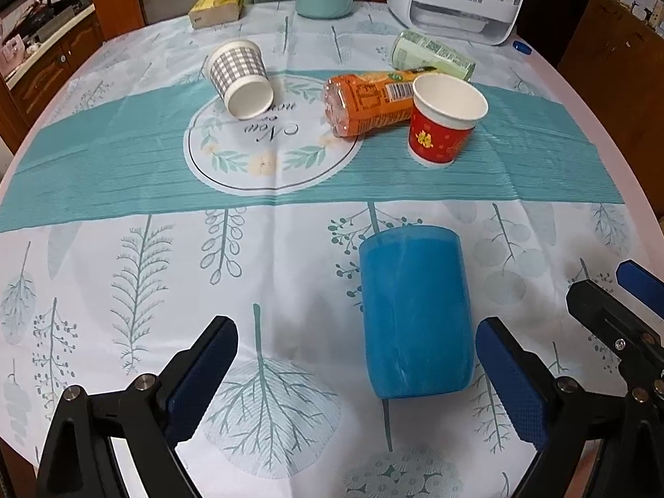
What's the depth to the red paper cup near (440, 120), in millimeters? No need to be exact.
228 mm

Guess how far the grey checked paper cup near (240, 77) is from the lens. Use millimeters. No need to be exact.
257 mm

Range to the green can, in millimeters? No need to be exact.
320 mm

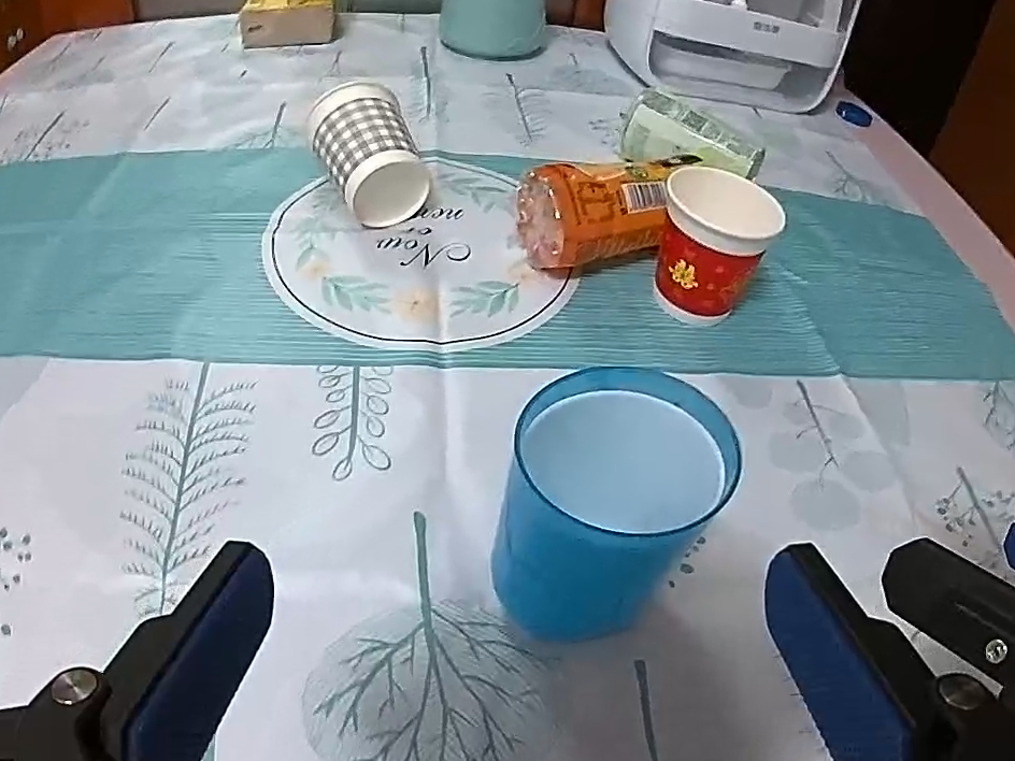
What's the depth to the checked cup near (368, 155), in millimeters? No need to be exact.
376 mm

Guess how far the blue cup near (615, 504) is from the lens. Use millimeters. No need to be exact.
186 mm

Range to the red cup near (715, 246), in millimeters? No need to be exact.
339 mm

